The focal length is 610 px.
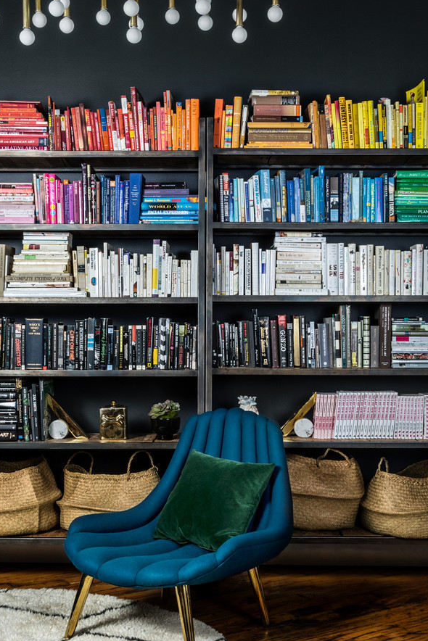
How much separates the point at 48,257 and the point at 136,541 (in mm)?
1520

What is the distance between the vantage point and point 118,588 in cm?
279

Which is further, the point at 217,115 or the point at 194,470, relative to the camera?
the point at 217,115

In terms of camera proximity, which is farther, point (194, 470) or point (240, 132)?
point (240, 132)

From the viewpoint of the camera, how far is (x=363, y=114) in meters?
3.16

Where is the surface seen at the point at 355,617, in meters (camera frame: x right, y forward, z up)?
(0.59, 2.53, -1.24)

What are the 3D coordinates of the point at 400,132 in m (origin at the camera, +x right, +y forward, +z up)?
(0.96, 3.16, 0.97)

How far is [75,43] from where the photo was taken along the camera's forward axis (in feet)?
11.4

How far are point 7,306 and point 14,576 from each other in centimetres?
145

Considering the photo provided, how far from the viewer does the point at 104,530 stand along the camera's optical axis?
8.04 feet

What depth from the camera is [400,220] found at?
319 cm

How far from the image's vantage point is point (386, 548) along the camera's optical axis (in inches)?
123

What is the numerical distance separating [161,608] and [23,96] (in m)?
2.79

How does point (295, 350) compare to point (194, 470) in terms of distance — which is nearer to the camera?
point (194, 470)

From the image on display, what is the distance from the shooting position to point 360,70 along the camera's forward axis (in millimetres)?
3452

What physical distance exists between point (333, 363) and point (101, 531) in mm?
1442

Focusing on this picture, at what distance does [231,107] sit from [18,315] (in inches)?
64.9

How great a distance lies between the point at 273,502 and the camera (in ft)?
7.76

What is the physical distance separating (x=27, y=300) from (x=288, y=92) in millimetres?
1719

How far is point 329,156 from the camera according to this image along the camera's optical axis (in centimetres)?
320

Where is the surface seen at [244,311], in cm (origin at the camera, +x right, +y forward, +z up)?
(18, 346, 5)
